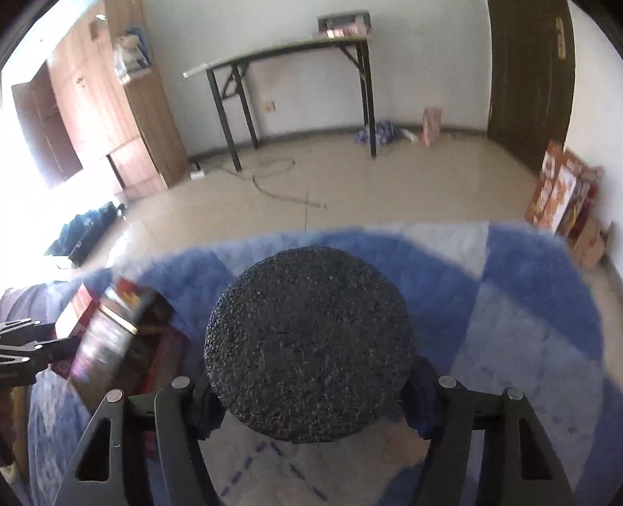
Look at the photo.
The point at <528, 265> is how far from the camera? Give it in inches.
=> 5.9 in
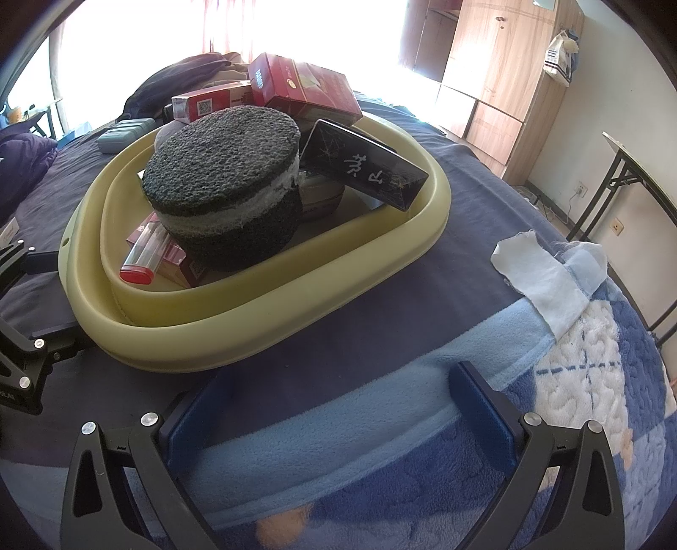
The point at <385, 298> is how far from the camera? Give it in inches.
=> 6.6 in
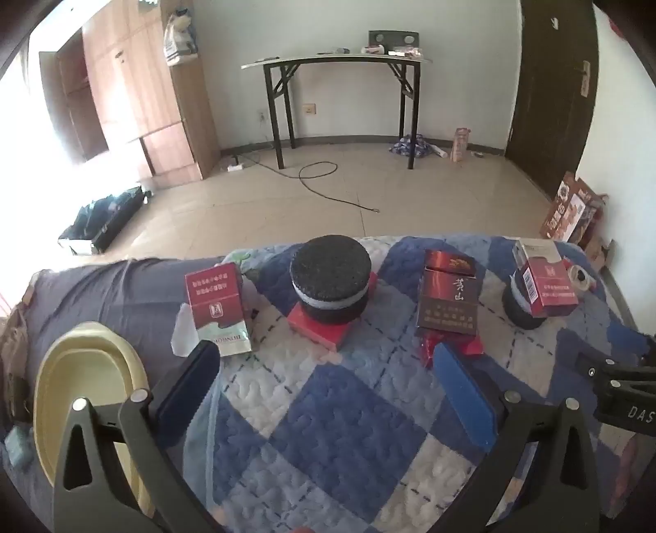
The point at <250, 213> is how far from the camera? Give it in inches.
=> 49.2 in
